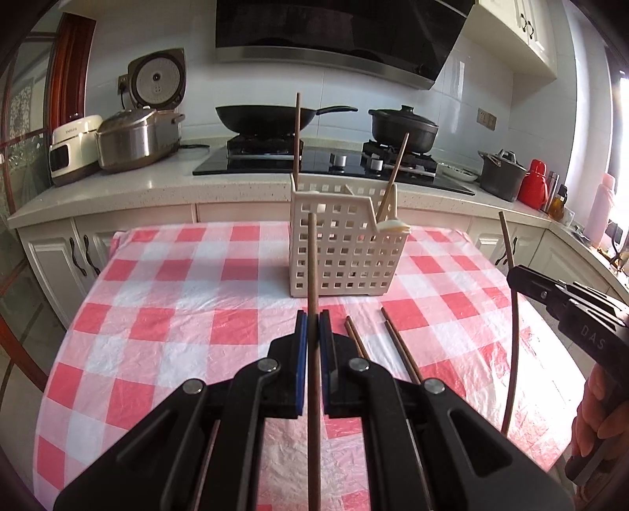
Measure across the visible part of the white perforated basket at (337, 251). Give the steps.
True size: about 16.1 cm
Edge pixels: (347, 295), (350, 177)
Apparent size = sqrt((350 - 347)^2 + (295 - 177)^2) = 118 px
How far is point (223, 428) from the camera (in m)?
0.05
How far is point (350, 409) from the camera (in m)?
0.06
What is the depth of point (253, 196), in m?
0.45
